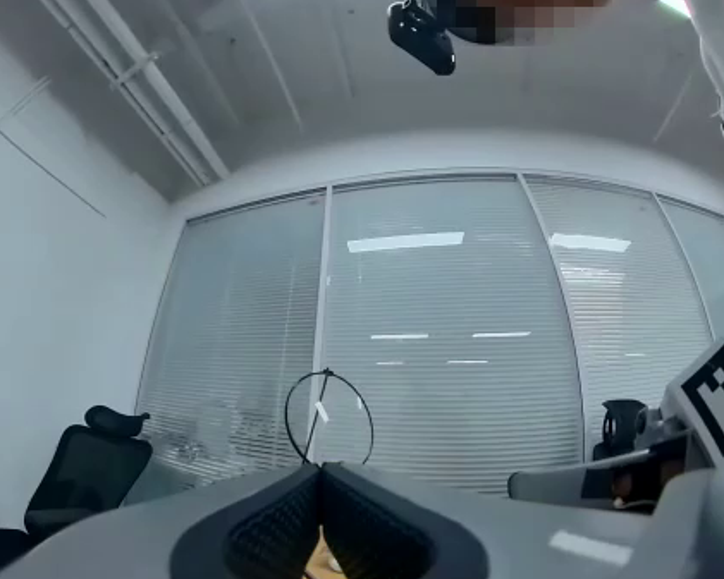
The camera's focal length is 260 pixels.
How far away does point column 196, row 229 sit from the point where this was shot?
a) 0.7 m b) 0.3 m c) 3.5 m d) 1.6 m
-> d
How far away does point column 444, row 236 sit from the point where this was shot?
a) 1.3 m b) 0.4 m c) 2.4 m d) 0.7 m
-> a
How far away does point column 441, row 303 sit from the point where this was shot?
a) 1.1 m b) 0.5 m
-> a
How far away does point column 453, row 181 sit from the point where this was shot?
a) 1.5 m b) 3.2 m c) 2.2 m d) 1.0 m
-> a
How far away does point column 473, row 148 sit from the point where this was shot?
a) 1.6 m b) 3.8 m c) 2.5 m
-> a
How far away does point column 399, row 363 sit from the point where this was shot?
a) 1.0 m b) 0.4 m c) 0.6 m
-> a
